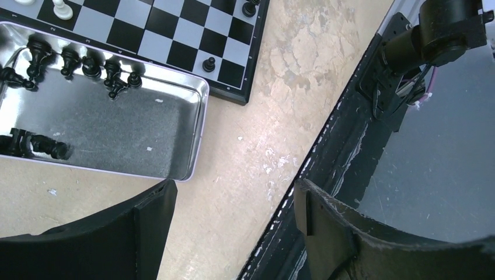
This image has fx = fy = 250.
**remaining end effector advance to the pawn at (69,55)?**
158 millimetres

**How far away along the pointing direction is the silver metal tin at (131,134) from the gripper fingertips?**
116 millimetres

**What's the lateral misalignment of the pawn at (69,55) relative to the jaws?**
left by 179 millimetres

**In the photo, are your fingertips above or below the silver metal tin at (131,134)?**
below

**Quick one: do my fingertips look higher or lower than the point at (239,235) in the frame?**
higher

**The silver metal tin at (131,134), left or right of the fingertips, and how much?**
left by 127 millimetres

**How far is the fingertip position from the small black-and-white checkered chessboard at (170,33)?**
233 millimetres

